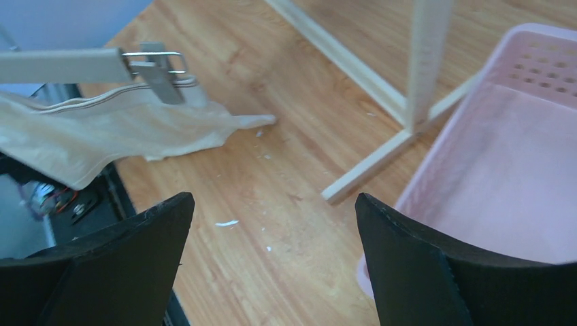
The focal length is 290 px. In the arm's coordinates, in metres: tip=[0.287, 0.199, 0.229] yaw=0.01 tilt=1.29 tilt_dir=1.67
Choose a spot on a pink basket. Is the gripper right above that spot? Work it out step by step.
Pink basket: pixel (517, 163)
Going straight down, the gripper lands at: (338, 248)
Gap right in the image ≈ 0.198 m
Gap up in the image ≈ 0.079 m
Image right, in the arm's axes = (cos(yaw), sin(yaw)) = (cos(0.01), sin(0.01)) = (1.000, 0.010)
Image up, in the arm's axes = (-sin(yaw), cos(yaw)) = (-0.010, 1.000)
Move = gap right × image right + gap up × image up = 0.198 × (1.000, 0.010) + 0.079 × (-0.010, 1.000) = (0.197, 0.081) m
New position = tip + move = (0.287, 0.199) + (0.197, 0.081) = (0.484, 0.280) m
Length of the move = √(0.197² + 0.081²) = 0.213 m
Lined up (within 0.02 m)? 0.213 ≥ 0.02, so no
